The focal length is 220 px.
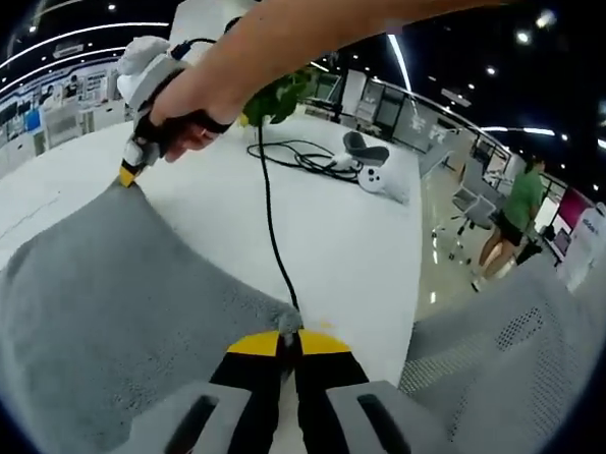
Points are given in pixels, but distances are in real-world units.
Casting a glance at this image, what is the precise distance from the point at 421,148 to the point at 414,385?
7.032 metres

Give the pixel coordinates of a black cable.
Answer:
[269, 219]

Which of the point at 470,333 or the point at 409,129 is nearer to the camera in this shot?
the point at 470,333

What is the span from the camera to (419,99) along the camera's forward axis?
4.828m

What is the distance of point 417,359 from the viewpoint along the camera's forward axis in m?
0.164

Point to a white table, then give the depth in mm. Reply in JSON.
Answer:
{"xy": [355, 249], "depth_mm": 294}

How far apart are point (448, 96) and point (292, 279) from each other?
6754 millimetres

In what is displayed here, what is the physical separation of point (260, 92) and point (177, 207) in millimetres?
389

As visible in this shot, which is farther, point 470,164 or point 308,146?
point 470,164

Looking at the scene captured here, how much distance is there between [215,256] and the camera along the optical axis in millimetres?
223

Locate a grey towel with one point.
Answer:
[101, 291]

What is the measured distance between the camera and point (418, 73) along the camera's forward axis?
4.027 m

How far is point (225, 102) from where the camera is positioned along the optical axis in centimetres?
15.5

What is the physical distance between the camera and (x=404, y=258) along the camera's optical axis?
308mm

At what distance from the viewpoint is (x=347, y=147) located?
645 millimetres

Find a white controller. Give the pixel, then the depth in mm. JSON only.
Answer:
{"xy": [381, 179], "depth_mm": 468}

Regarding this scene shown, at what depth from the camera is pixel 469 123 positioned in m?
4.322

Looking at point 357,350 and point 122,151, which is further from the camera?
point 122,151

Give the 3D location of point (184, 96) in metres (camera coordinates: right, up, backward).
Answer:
(-0.101, 0.114, -0.141)

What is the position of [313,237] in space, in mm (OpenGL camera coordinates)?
(14, -14, -293)

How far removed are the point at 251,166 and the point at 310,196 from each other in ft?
0.506
